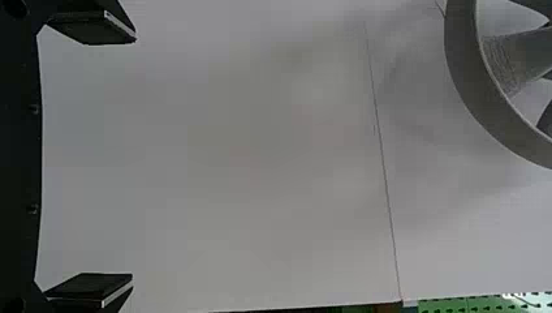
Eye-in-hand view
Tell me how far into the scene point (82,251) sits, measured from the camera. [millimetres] I'd estimate 409 mm.
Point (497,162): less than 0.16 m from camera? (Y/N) N
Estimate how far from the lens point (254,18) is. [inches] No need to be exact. 17 in from the camera.
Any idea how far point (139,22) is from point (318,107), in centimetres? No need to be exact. Roughly 31 cm.
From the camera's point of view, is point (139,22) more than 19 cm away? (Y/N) Y
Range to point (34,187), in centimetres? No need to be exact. About 8 cm from the camera.
